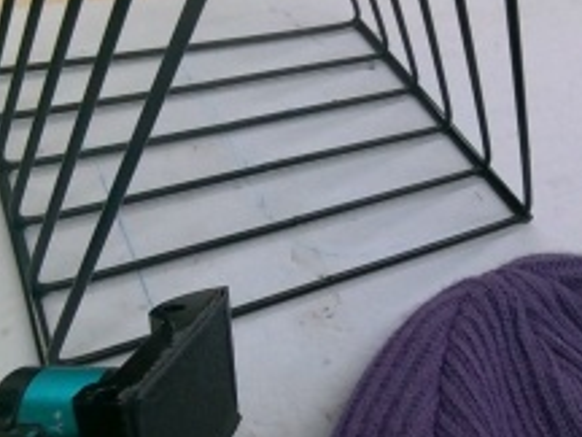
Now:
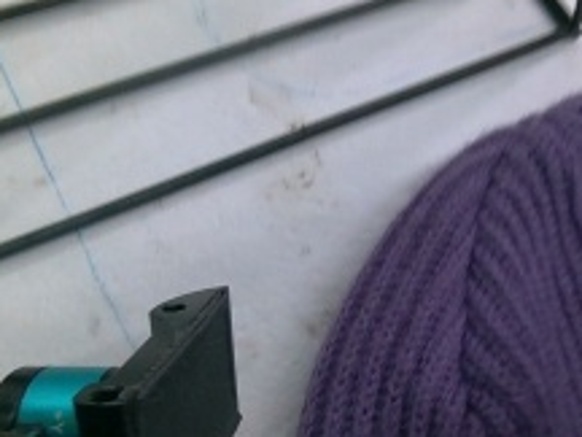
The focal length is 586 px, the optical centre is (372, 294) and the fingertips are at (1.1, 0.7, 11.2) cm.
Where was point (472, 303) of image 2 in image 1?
[443, 390]
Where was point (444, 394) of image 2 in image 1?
out of view
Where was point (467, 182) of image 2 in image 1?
[441, 311]
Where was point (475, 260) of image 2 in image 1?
[446, 362]
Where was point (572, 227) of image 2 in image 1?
[517, 345]
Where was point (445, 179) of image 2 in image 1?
[426, 309]
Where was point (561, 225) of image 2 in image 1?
[509, 342]
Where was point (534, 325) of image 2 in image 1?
[488, 407]
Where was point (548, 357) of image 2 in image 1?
[499, 431]
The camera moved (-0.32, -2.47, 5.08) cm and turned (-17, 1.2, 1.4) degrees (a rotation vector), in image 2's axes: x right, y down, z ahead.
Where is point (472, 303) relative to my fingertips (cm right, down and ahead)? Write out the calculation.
Same point in image 1: (443, 390)
Lens distortion: small
Corrected for the turn = (443, 390) rotated by (17, -1.2, -1.4) degrees = (430, 213)
Parallax in y = 213 − 303 = -90 px
Pixels from centre = 213 − 294 = -81 px
Depth = (focal length × move down − pixels from centre × move ahead) ÷ parallax = (586 × (-2.47) − (-81) × 5.08) ÷ (-90) = (-1447.42 − (-411.48)) ÷ (-90) = -1035.94 ÷ (-90) = 11.5 cm
Right of the camera = (x − centre x) × depth ÷ focal length = (472 − 372) × 11.5 ÷ 586 = 2.0 cm
Down from the camera = (y − centre y) × depth ÷ focal length = (303 − 294) × 11.5 ÷ 586 = 0.2 cm
Offset = (right, down, depth) − fingertips = (2.0, 0.2, 11.5) − (1.1, 0.7, 11.2) = (0.9, -0.5, 0.3) cm
Between the fingers? yes
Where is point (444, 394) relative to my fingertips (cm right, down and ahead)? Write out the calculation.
Same point in image 1: out of view, so can't triangulate
Estimated depth ≈ 11.3 cm
Right of the camera = (x − centre x) × depth ÷ focal length = (444 − 372) × 11.3 ÷ 586 = 1.4 cm
Down from the camera = (y − centre y) × depth ÷ focal length = (394 − 294) × 11.3 ÷ 586 = 1.9 cm
Offset = (right, down, depth) − fingertips = (1.4, 1.9, 11.3) − (1.1, 0.7, 11.2) = (0.3, 1.2, 0.1) cm
Between the fingers? maybe
